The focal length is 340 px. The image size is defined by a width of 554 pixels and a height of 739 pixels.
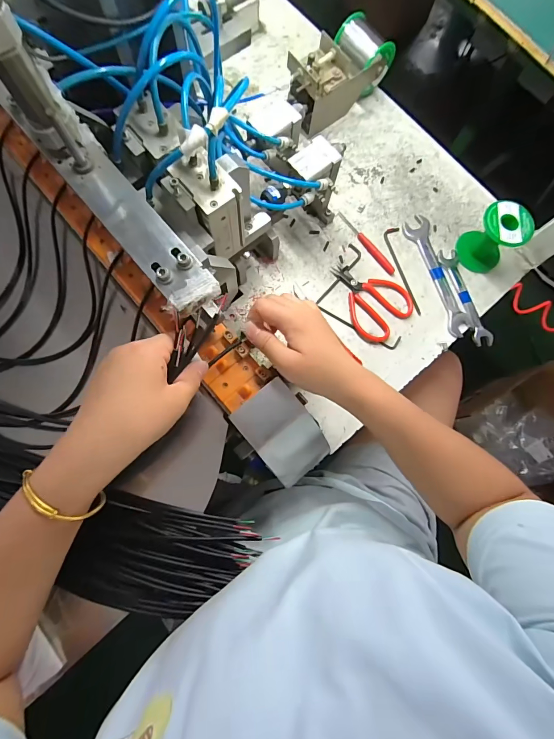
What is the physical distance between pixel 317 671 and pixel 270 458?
159 mm

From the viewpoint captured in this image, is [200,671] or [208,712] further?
[200,671]

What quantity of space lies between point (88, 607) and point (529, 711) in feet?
1.053

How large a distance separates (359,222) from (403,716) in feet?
1.785

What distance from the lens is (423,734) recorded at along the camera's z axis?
148 mm

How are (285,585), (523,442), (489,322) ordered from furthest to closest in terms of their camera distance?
(489,322) > (523,442) > (285,585)

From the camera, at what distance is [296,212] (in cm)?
52.5

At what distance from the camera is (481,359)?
135.2cm

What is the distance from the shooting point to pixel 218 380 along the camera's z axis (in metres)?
0.337

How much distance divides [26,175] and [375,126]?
0.519 metres

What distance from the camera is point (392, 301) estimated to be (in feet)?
1.652

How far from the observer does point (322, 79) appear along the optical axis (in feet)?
1.617

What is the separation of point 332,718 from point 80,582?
9.70 inches

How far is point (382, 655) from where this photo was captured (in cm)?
17.9

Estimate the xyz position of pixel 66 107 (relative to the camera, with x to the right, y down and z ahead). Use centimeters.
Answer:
(-16.5, -20.5, 26.8)

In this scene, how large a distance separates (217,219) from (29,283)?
0.213 metres

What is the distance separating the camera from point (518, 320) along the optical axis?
1.197 m

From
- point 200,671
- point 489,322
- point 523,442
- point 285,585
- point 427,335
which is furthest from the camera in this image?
point 489,322

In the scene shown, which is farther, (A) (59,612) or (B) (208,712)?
(A) (59,612)

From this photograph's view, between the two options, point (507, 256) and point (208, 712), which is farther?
point (507, 256)

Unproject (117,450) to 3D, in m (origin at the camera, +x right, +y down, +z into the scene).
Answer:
(-0.111, 0.056, 0.239)

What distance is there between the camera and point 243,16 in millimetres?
577

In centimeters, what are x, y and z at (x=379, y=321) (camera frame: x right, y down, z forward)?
(14.9, -7.0, 49.6)
